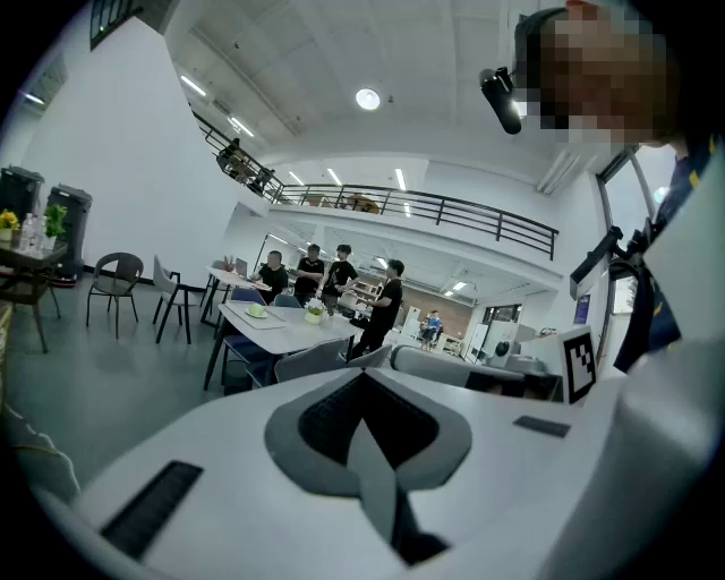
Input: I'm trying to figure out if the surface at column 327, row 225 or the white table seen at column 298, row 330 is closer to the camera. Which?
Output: The white table seen at column 298, row 330 is in front.
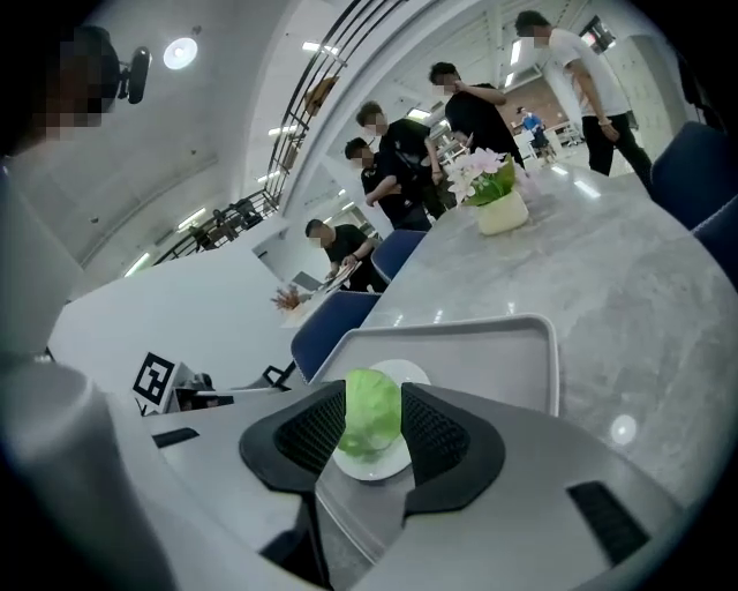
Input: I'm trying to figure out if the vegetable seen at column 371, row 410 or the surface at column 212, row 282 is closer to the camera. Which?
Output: The vegetable seen at column 371, row 410 is in front.
